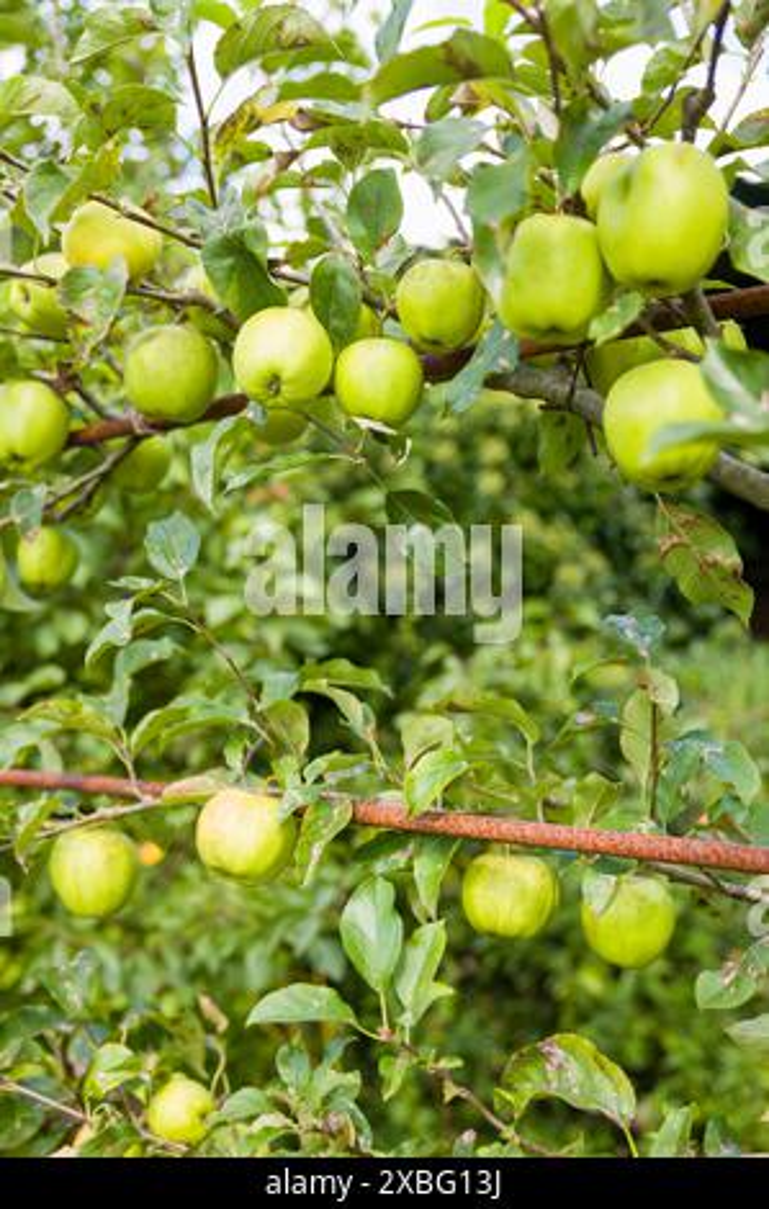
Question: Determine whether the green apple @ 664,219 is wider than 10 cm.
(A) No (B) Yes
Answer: (A) No

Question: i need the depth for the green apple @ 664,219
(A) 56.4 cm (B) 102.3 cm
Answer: (B) 102.3 cm

